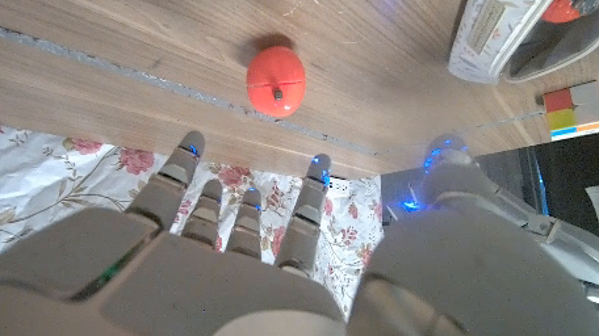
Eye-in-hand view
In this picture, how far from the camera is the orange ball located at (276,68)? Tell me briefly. From the lens, the orange ball located at (276,68) is about 10.1 inches away.
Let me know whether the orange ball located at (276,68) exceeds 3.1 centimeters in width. yes
